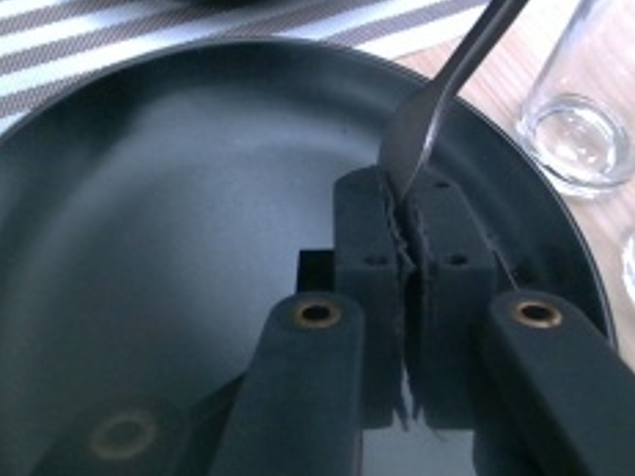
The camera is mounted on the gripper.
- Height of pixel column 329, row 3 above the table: 0.0 centimetres.
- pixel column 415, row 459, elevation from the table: 1.7 centimetres.
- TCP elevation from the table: 11.0 centimetres.
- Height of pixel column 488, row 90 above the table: 0.0 centimetres.
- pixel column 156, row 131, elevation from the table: 2.1 centimetres.
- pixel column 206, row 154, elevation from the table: 1.6 centimetres.
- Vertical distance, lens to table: 20.6 centimetres.
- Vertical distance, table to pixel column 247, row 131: 1.8 centimetres.
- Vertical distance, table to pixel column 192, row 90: 2.7 centimetres.
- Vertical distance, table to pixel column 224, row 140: 1.7 centimetres.
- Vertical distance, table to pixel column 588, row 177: 1.7 centimetres.
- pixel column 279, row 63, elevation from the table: 3.2 centimetres.
